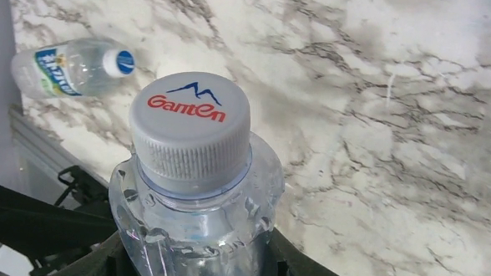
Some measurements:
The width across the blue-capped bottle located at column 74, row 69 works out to 6.1 cm.
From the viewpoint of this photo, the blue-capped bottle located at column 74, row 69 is 39.9 cm away.
